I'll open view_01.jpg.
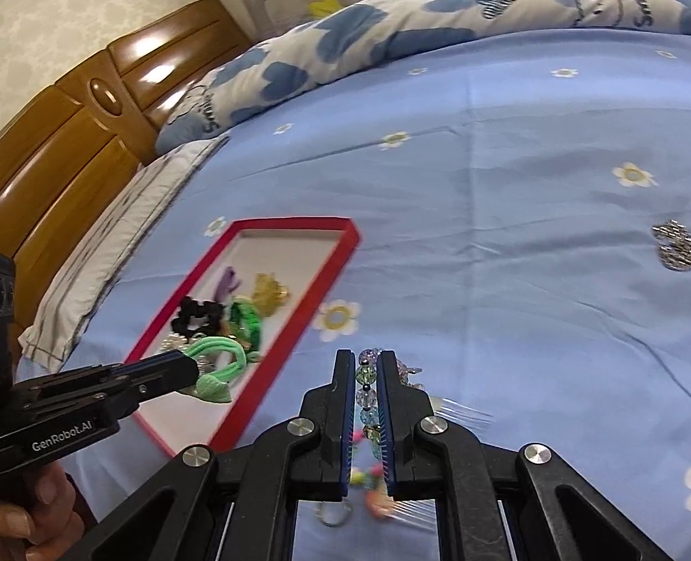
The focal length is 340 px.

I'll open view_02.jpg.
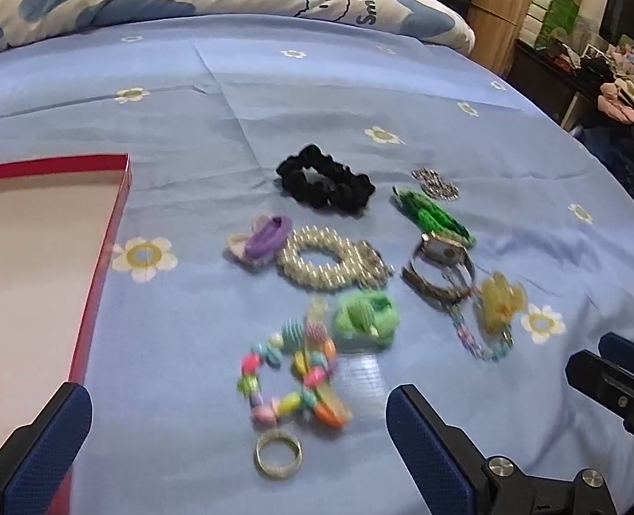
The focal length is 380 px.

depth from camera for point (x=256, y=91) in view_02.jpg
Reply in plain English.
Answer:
In camera coordinates, point (x=256, y=91) in view_02.jpg has a depth of 18.7 in.
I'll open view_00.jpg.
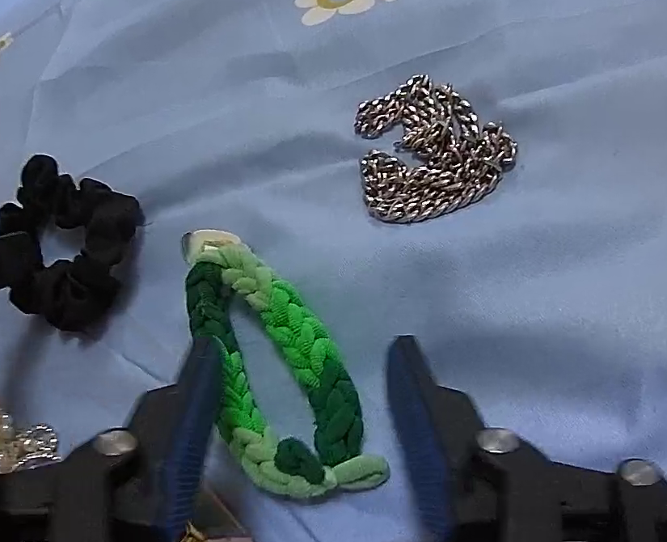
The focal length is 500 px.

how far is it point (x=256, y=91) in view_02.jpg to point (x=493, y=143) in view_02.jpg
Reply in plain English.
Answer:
Going straight from point (x=256, y=91) in view_02.jpg to point (x=493, y=143) in view_02.jpg covers 15.3 in.
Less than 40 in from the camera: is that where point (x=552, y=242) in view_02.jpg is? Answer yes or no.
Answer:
yes
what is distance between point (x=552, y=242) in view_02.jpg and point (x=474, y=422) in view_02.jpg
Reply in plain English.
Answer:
The estimated distance from point (x=474, y=422) in view_02.jpg to point (x=552, y=242) in view_02.jpg is 10.8 in.
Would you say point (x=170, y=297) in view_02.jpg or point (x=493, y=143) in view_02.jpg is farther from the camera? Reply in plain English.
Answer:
Of point (x=170, y=297) in view_02.jpg and point (x=493, y=143) in view_02.jpg, the one sitting further away is point (x=493, y=143) in view_02.jpg.
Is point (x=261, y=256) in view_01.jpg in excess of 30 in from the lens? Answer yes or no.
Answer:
no
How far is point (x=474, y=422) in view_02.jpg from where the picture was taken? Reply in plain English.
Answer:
The depth of point (x=474, y=422) in view_02.jpg is 8.1 in.
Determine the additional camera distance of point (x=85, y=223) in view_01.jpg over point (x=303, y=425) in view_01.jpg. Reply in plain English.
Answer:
Taking point (x=303, y=425) in view_01.jpg as the reference, point (x=85, y=223) in view_01.jpg is farther away by 30.8 in.
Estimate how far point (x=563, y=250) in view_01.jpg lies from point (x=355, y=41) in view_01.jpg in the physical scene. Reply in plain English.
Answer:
Measured point to point, point (x=355, y=41) in view_01.jpg and point (x=563, y=250) in view_01.jpg are 30.6 in apart.
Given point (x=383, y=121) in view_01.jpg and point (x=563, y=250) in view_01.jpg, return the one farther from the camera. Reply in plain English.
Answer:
Between point (x=383, y=121) in view_01.jpg and point (x=563, y=250) in view_01.jpg, the object deeper in the scene is point (x=383, y=121) in view_01.jpg.
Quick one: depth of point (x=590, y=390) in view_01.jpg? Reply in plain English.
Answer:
Point (x=590, y=390) in view_01.jpg sits 6.5 in from the camera.
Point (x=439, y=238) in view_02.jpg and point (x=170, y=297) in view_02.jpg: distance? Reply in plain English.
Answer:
Point (x=439, y=238) in view_02.jpg and point (x=170, y=297) in view_02.jpg sit about 8.6 in from each other.
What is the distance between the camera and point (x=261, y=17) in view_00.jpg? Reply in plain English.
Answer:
Point (x=261, y=17) in view_00.jpg appears at a camera distance of 8.4 in.
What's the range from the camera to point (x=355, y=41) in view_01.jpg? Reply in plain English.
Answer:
Point (x=355, y=41) in view_01.jpg lies at roughly 28.4 in from the camera.
